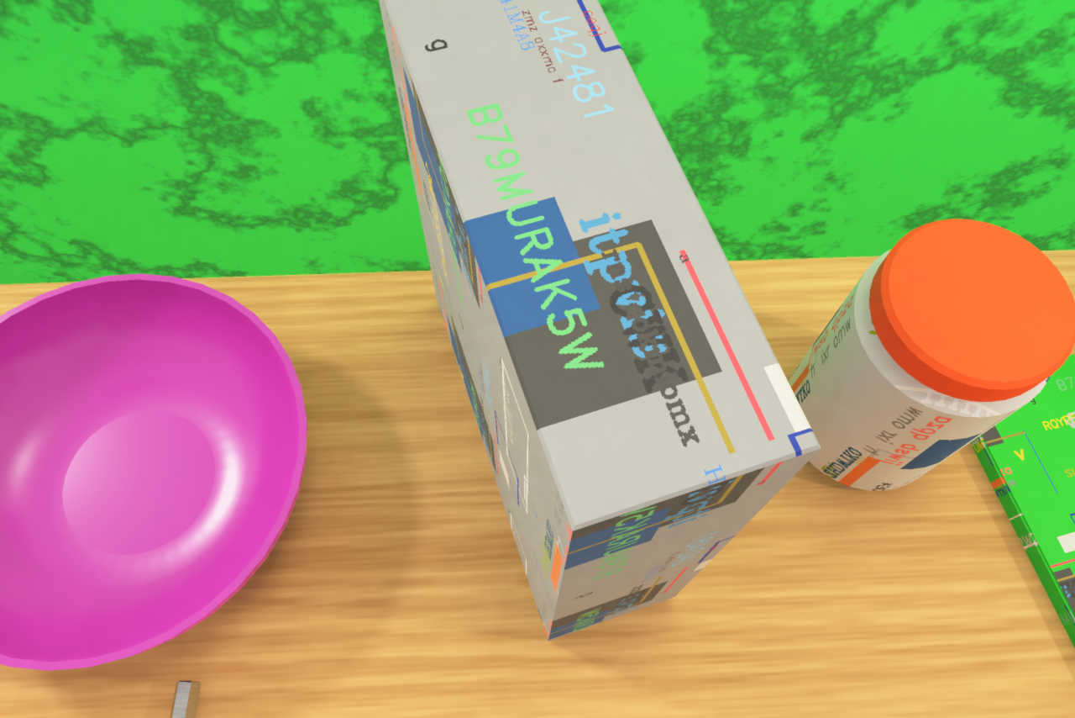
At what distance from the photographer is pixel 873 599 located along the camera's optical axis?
0.365 meters

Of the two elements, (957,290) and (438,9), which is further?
(957,290)

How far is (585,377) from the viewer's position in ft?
0.623

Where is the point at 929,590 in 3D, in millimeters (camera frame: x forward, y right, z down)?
(367, 170, 100)

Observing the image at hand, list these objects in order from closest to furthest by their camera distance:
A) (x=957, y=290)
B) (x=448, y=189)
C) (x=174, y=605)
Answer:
(x=448, y=189), (x=957, y=290), (x=174, y=605)

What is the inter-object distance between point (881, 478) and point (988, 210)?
54.2 centimetres

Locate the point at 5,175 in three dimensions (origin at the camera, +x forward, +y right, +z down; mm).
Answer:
(678, -427, -147)

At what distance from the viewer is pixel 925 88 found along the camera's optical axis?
0.636 m

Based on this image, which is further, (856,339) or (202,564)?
(202,564)

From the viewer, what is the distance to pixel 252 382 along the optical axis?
1.266 feet

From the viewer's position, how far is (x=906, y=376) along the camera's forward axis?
11.71 inches

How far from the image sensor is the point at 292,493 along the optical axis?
33.6 centimetres

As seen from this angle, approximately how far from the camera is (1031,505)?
37.3 centimetres

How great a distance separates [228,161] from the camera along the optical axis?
67.6cm

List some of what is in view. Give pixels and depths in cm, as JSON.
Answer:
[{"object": "box", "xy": [585, 305], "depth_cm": 19.8}, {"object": "bowl", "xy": [137, 464], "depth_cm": 38.1}]

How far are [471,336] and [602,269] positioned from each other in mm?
89

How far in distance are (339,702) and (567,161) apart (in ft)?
0.807

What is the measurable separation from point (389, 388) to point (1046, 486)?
0.989 feet
